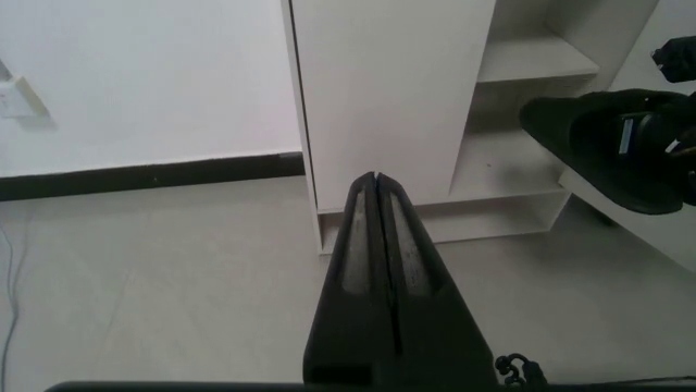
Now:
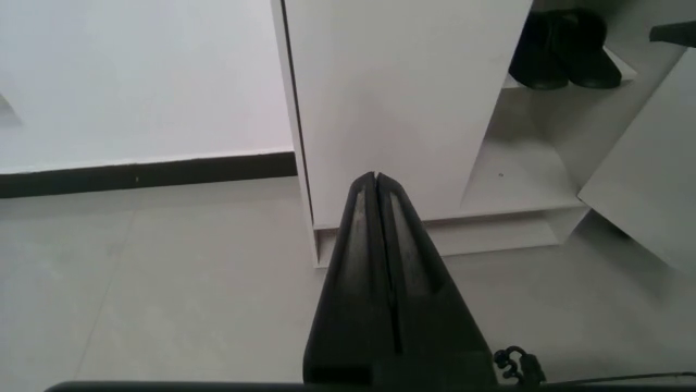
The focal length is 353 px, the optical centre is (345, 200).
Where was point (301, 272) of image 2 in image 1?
[307, 259]
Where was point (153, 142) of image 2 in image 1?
[171, 143]
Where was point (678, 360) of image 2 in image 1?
[657, 331]
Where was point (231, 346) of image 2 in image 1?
[243, 325]
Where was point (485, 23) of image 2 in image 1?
[458, 22]
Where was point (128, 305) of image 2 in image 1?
[148, 291]
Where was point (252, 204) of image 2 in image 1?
[261, 200]
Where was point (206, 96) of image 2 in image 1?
[219, 100]
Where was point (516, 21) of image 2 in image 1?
[483, 20]
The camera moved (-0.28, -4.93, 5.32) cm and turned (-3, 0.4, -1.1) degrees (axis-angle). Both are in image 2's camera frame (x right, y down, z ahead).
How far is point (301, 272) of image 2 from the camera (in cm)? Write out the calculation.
In image 1: (307, 259)
Lens distortion: small
Without the rotation = (307, 259) rotated by (3, -0.4, 1.1) degrees = (304, 239)
Parallax in y = 239 - 272 = -33 px
Pixels from centre = 239 - 200 = 39 px
Depth = (focal length * move down - pixels from centre * move ahead) / parallax = (353 * (-4.93) - 39 * 5.32) / (-33) = (-1740.29 - 207.48) / (-33) = -1947.77 / (-33) = 59.0 cm
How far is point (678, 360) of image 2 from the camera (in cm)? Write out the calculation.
In image 1: (657, 331)
Lens distortion: too large to triangulate
Estimated depth ≈ 51.6 cm
